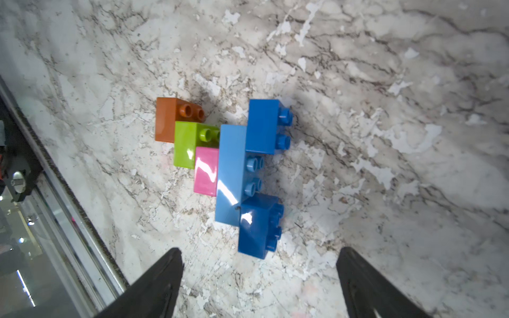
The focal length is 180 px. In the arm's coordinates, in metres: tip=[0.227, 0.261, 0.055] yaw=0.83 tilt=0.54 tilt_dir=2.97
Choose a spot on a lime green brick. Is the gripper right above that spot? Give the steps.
Lime green brick: at (195, 135)
Going straight down, the gripper lands at: (266, 242)
Error right in the picture ≈ -0.052 m
Error up in the picture ≈ 0.065 m
Picture right, in the arm's axes = (cos(yaw), sin(yaw)) = (cos(0.83), sin(0.83)) = (0.675, 0.738)
Picture up, in the arm's axes = (-sin(yaw), cos(yaw)) = (-0.738, 0.675)
Move = error right · picture right + error up · picture up = -0.052 · (0.675, 0.738) + 0.065 · (-0.738, 0.675) = (-0.083, 0.005) m
Goal = tip + move = (0.227, 0.261) + (-0.083, 0.005) = (0.144, 0.266) m
Distance to move = √((-0.083)² + 0.005²) = 0.083 m
Lined up (within 0.02 m)? 0.083 ≥ 0.02, so no
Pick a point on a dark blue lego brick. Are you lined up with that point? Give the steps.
Dark blue lego brick: at (267, 140)
Going straight down, the gripper lands at: (266, 242)
Error right in the picture ≈ 0.001 m
Error up in the picture ≈ 0.059 m
Picture right, in the arm's axes = (cos(yaw), sin(yaw)) = (cos(0.83), sin(0.83)) = (0.675, 0.738)
Picture up, in the arm's axes = (-sin(yaw), cos(yaw)) = (-0.738, 0.675)
Move = error right · picture right + error up · picture up = 0.001 · (0.675, 0.738) + 0.059 · (-0.738, 0.675) = (-0.043, 0.041) m
Goal = tip + move = (0.227, 0.261) + (-0.043, 0.041) = (0.184, 0.302) m
Distance to move = √((-0.043)² + 0.041²) = 0.059 m
Lined up (within 0.02 m)? 0.059 ≥ 0.02, so no
